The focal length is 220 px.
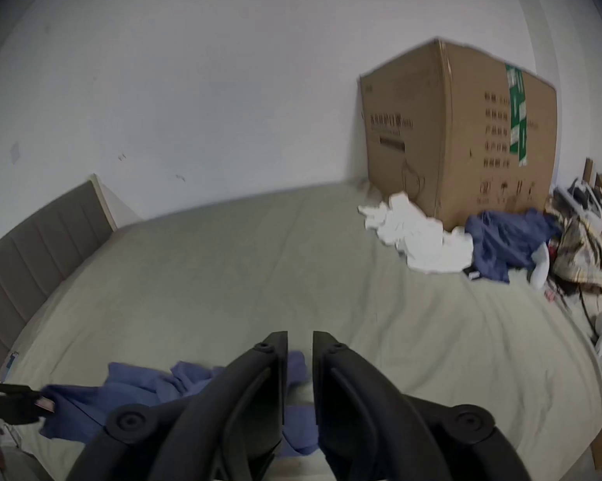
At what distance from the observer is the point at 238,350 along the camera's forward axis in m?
0.323

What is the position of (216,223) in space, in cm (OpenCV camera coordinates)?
(-32.0, -6.7, 80.1)

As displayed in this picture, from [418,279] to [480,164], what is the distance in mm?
332

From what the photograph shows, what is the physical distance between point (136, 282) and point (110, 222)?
0.899 m

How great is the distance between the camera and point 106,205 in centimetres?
101.6

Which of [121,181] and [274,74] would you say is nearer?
[274,74]

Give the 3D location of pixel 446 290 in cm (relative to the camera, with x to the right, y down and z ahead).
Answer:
(28.0, 9.5, 36.1)

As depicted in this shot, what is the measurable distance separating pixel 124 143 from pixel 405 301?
54.83 inches

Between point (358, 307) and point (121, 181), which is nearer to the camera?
point (358, 307)

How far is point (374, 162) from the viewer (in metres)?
0.908

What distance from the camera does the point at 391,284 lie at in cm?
40.4

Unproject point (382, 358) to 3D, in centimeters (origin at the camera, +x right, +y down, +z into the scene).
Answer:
(11.8, 17.1, 27.8)

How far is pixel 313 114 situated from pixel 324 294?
2.707ft

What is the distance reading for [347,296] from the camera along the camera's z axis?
397 millimetres

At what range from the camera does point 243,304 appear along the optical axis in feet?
1.361

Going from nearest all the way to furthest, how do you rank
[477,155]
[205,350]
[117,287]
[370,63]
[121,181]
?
[205,350] → [477,155] → [117,287] → [370,63] → [121,181]

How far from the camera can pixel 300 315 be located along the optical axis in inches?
14.83

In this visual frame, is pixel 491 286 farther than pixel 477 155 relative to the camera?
No

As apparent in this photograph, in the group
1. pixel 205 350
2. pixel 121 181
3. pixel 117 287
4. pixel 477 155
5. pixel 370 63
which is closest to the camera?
pixel 205 350

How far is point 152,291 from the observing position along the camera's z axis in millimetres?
486

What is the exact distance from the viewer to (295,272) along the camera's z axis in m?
0.482

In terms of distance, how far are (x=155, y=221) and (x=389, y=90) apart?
1194mm

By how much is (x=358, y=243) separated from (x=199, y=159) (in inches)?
33.89
